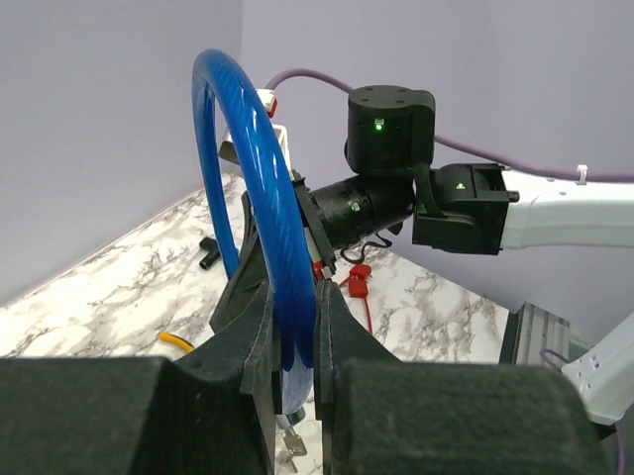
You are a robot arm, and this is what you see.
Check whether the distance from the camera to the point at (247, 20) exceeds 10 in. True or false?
True.
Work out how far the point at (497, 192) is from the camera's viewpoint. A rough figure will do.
Roughly 32 cm.
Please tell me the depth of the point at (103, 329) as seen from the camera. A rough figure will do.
Roughly 59 cm.
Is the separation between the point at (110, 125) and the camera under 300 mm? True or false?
False.
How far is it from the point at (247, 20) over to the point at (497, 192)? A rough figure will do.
Roughly 67 cm.
